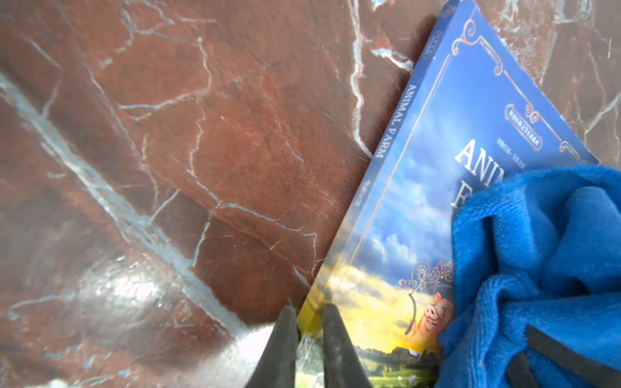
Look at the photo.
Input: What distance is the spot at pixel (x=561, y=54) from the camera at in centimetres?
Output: 14.2
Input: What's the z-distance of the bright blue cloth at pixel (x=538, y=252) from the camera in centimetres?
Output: 12.2
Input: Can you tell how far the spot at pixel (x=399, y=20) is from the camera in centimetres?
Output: 10.0
